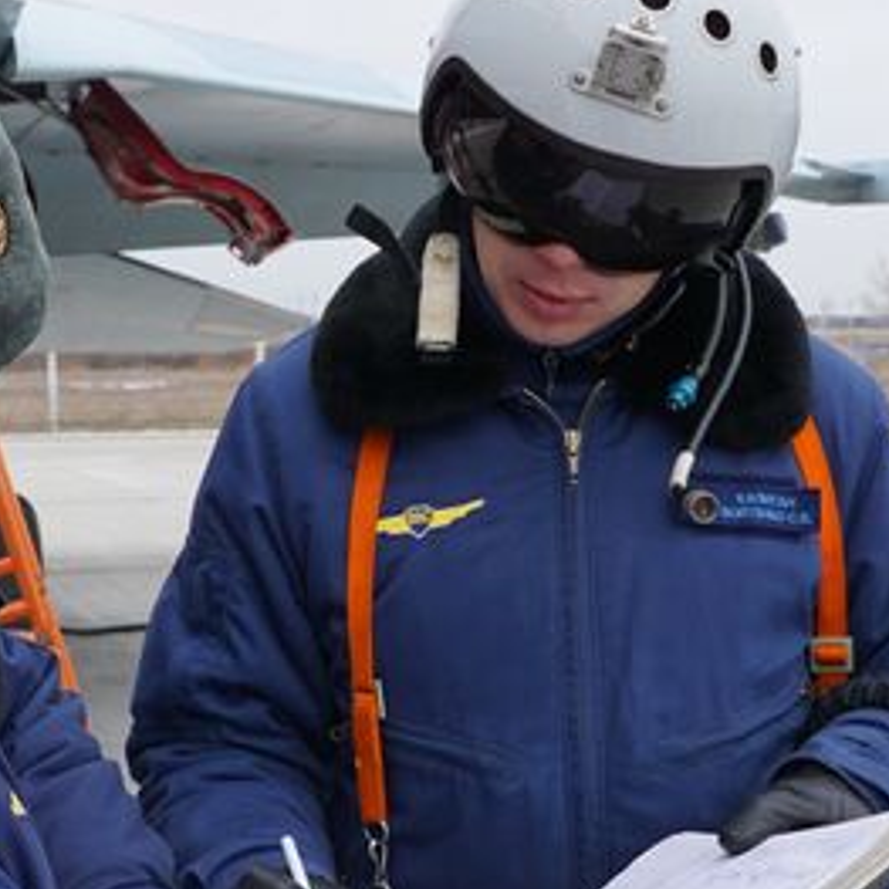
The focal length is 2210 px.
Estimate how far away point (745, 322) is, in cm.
163.7
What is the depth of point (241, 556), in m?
1.696
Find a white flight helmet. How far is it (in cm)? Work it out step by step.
Location: (616, 89)
Opposite edges: (444, 28), (792, 153)
Size in pixels = √((792 - 444)² + (153 - 28)²) = 370 px
Actual size ≈ 26.4 cm
Distance = focal length × actual size / size in pixels = 2210 × 26.4 / 370 = 157.7 cm
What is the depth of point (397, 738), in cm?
163.0
